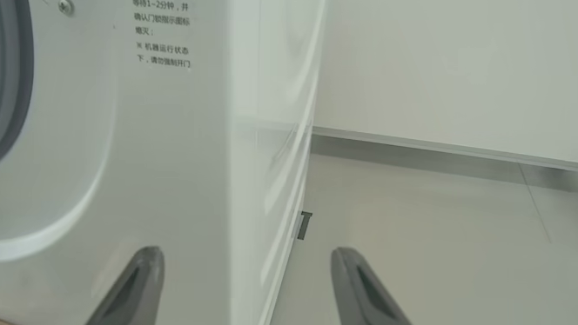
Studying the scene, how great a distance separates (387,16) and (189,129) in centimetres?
74.7

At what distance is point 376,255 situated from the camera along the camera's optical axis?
794 mm

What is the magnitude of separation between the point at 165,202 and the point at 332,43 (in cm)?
73.8

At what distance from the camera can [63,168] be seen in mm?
301

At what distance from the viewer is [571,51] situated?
0.892 meters

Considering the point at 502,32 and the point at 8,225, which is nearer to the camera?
the point at 8,225

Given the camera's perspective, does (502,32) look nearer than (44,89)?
No

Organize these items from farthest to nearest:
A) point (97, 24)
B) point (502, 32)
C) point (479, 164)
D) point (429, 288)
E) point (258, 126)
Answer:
1. point (479, 164)
2. point (502, 32)
3. point (429, 288)
4. point (258, 126)
5. point (97, 24)

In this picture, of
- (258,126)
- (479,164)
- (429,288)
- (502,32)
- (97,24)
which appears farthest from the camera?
(479,164)

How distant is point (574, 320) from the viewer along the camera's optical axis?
68.4 cm

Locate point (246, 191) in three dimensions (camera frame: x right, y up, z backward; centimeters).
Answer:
(-3.1, -2.0, -30.6)

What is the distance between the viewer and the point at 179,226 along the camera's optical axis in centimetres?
28.5

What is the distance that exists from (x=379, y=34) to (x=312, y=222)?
0.388 metres

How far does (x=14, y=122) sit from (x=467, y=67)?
2.778ft

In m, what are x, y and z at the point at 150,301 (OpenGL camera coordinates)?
(-0.031, -0.031, -0.089)

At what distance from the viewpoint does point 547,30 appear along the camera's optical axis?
882 millimetres

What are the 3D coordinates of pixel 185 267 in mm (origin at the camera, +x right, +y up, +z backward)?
(-78, -77, -305)

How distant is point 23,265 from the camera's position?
0.335 metres

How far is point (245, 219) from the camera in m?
0.313

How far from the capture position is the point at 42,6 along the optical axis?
0.249 m

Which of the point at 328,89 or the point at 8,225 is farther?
the point at 328,89

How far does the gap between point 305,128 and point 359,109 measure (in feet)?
1.217

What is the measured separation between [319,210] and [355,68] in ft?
0.998
